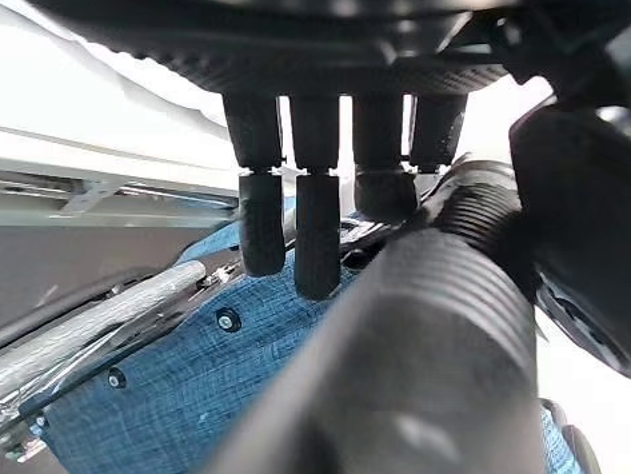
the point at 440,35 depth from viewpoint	6 cm.
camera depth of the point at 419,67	7 cm.
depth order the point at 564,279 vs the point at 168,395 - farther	The point at 168,395.
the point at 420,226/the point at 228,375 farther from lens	The point at 228,375.
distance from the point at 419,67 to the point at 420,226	3 cm.
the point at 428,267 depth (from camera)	7 cm.
